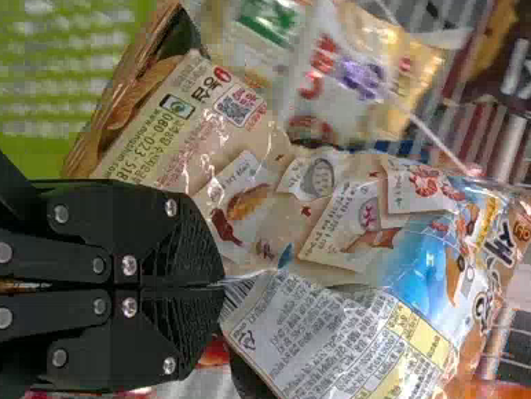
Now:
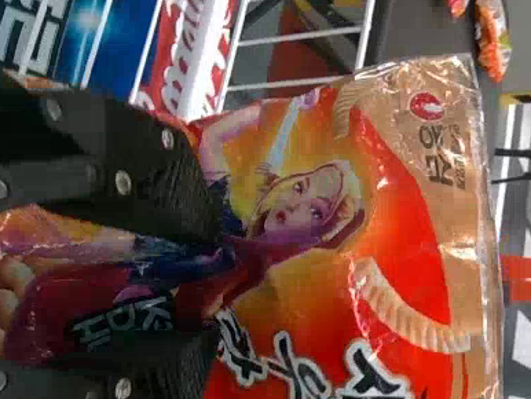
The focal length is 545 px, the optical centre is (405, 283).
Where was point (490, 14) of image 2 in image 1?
out of view
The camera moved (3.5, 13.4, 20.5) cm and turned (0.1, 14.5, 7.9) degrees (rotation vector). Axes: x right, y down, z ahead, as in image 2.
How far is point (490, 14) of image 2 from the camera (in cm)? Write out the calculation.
In image 1: out of view, so can't triangulate
Estimated depth ≈ 125.5 cm
